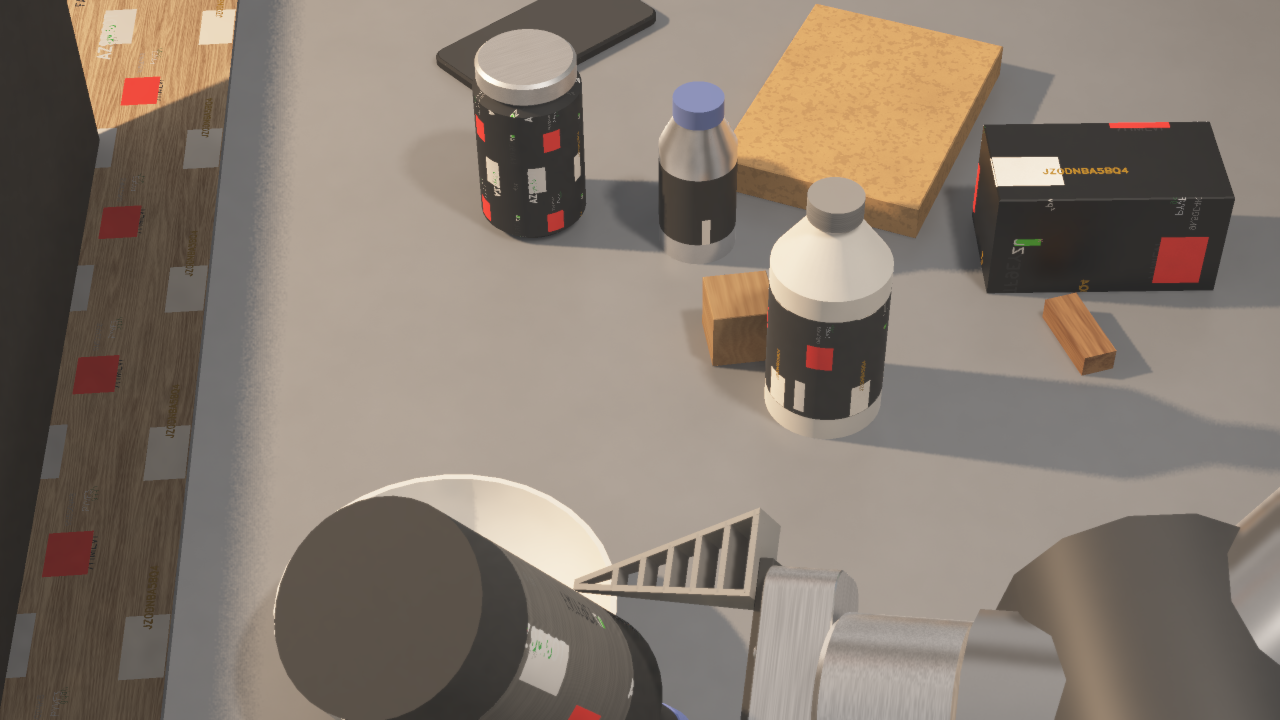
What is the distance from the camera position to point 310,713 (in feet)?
3.40

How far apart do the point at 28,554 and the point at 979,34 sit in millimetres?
996

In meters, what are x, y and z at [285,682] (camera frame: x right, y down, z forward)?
(-0.176, 0.161, 1.051)

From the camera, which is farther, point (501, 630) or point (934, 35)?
point (934, 35)

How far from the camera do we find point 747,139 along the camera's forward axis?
132.5cm

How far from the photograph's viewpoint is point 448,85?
4.624 feet

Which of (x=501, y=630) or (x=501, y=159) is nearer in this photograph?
(x=501, y=630)

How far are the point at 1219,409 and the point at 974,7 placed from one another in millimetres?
406

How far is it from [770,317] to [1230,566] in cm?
43.3

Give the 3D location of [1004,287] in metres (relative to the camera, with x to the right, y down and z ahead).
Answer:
(0.216, -0.043, 1.250)

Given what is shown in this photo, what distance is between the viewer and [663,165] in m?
1.24

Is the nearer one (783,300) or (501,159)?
(783,300)

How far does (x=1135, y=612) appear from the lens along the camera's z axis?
2.381ft

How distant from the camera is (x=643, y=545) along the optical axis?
1114 mm

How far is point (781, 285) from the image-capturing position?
3.643 ft

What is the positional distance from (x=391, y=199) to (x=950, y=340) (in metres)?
0.36

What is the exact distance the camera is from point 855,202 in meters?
1.09
